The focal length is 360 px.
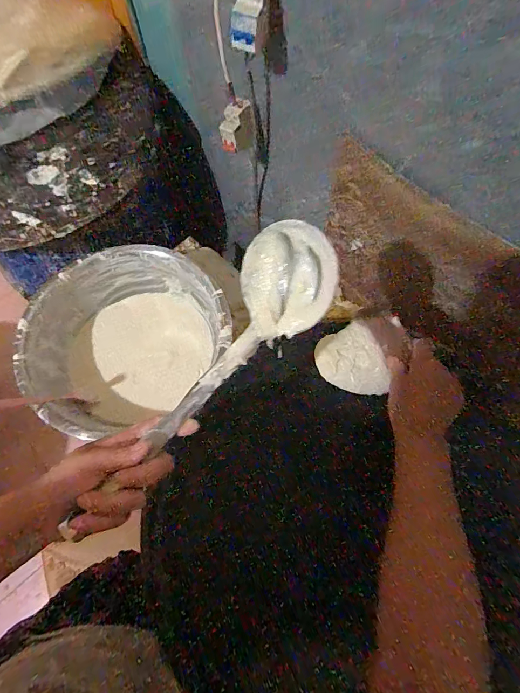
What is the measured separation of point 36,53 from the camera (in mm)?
768

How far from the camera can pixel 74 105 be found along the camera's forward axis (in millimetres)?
805

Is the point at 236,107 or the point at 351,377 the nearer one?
the point at 351,377

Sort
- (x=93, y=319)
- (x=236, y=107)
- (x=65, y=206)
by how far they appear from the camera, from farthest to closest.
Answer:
(x=93, y=319) → (x=65, y=206) → (x=236, y=107)

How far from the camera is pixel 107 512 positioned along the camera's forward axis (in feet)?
1.04

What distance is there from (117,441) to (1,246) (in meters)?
0.63

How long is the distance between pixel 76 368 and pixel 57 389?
70 mm

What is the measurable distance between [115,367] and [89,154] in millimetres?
470

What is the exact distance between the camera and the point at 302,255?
373 millimetres

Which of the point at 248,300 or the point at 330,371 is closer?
the point at 248,300

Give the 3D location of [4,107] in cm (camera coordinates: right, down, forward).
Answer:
(-54.1, -50.7, 76.9)

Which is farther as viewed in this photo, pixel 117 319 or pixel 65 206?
pixel 117 319

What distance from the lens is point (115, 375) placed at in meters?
0.83

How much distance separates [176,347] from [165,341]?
0.110 feet

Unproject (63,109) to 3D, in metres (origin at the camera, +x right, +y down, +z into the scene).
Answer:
(-0.433, -0.523, 0.799)

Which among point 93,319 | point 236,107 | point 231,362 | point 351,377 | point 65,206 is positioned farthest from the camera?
point 93,319

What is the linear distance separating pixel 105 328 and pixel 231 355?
0.61 metres

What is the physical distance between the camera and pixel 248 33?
0.50 meters

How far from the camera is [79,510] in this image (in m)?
0.32

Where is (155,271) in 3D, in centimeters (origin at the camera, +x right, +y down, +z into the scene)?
(-24.1, -17.4, 83.9)

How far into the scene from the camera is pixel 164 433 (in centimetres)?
34.4

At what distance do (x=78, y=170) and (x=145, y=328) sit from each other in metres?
0.36

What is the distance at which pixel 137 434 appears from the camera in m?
0.35
